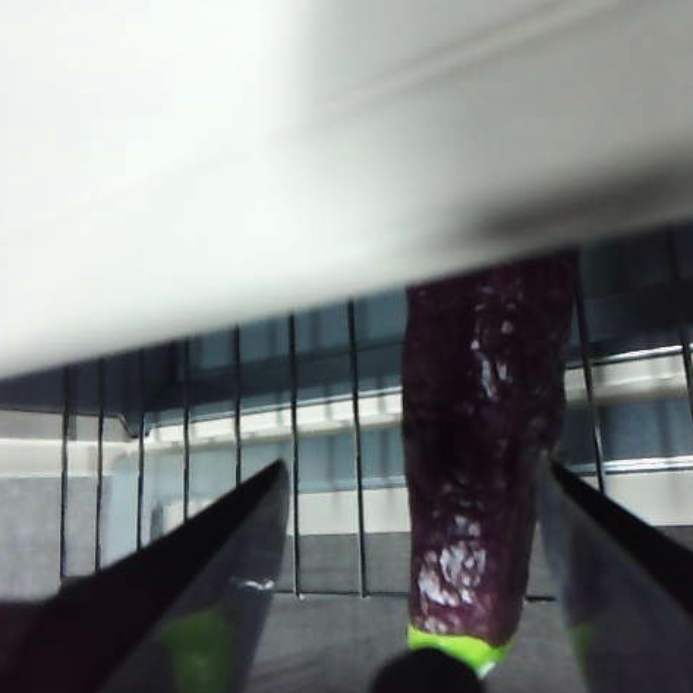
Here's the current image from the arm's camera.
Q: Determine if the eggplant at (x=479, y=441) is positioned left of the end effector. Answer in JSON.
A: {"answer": false}
